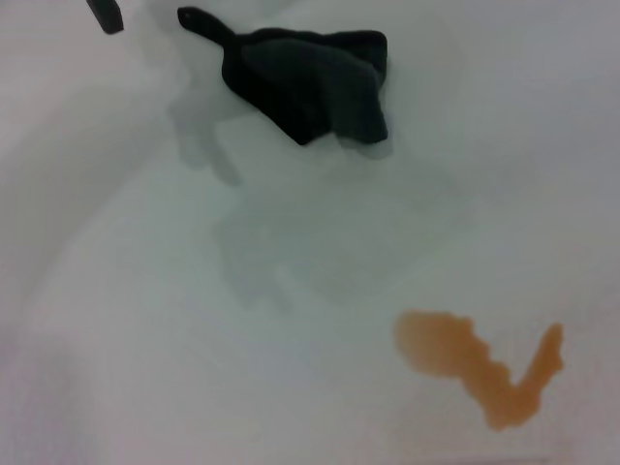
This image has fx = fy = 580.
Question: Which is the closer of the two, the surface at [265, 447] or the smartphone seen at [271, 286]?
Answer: I can't answer that: there isn't a smartphone in the photo.

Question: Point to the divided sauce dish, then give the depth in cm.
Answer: I can't spot any divided sauce dish.

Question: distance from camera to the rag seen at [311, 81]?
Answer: Close to 32.7 cm.

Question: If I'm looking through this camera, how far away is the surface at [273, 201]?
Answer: 31.7 cm or so.

